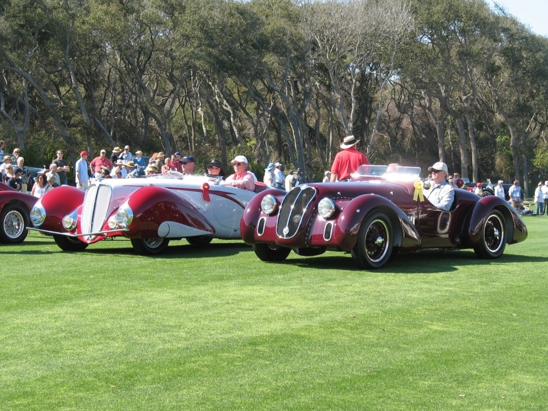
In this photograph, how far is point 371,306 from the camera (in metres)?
6.95

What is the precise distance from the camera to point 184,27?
4247 centimetres

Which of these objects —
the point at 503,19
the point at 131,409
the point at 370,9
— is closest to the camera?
the point at 131,409

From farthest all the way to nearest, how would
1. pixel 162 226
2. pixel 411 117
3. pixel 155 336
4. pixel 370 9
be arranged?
pixel 411 117 → pixel 370 9 → pixel 162 226 → pixel 155 336

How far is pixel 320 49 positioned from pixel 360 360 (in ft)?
133

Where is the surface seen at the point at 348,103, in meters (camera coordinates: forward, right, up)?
(56.81, 5.54, 7.61)

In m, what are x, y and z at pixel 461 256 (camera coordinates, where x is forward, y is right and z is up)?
(11.44, 2.81, -0.77)

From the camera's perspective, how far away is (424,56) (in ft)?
165

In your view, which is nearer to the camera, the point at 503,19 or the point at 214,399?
the point at 214,399

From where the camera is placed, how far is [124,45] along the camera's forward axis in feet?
146

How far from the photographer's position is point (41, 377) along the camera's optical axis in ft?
15.2

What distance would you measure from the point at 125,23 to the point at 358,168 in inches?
1378

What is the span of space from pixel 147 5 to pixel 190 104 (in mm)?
11565

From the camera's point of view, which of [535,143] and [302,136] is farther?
[535,143]

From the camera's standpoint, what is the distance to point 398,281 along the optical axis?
28.0 feet

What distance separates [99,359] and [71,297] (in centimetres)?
252

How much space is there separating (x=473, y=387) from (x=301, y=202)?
552 centimetres

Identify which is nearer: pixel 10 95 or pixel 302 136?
pixel 10 95

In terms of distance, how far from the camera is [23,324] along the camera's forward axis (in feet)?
20.1

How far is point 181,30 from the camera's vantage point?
139 ft

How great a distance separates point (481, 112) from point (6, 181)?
55.3 meters

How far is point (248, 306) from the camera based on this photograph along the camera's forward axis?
6.93 meters

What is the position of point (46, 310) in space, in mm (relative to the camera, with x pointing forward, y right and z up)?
(6706, -1999, -922)
